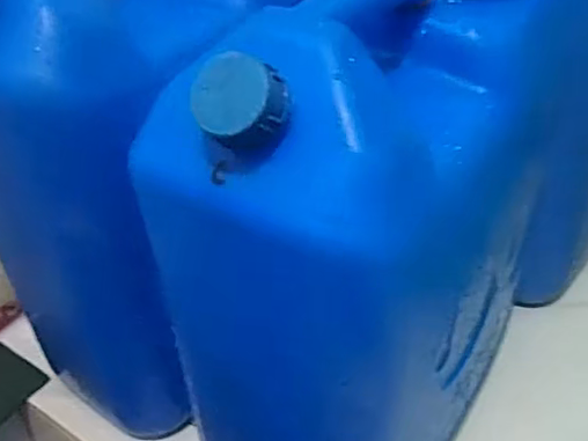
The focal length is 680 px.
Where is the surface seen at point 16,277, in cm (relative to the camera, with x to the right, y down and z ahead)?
(-22.5, 4.6, 56.3)

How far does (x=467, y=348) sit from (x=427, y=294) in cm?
8.2

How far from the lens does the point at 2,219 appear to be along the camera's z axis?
0.51m

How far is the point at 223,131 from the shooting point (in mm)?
289

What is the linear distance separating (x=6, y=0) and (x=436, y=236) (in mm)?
277

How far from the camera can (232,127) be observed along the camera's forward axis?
0.942 feet

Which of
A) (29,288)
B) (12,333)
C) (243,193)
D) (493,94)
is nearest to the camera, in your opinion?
(243,193)

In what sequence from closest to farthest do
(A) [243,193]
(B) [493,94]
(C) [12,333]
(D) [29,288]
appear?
(A) [243,193]
(B) [493,94]
(D) [29,288]
(C) [12,333]

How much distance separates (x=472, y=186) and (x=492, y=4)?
0.11 metres

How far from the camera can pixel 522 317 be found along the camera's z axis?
0.76m

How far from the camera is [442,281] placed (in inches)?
16.27

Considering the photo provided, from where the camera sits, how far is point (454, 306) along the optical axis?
42.7 centimetres

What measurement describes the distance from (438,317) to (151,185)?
0.19m

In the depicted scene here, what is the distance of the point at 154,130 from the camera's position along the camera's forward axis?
1.131 feet

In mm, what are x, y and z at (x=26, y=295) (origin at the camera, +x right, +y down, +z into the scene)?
(-224, 63, 579)

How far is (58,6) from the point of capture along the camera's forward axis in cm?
38.3

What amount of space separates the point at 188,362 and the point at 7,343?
0.33 metres

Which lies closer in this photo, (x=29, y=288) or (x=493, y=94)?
(x=493, y=94)

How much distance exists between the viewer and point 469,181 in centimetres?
41.4

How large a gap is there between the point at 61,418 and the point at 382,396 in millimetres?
390

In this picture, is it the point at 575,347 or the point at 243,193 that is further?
the point at 575,347

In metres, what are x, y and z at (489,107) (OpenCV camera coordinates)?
(0.119, -0.069, 0.410)
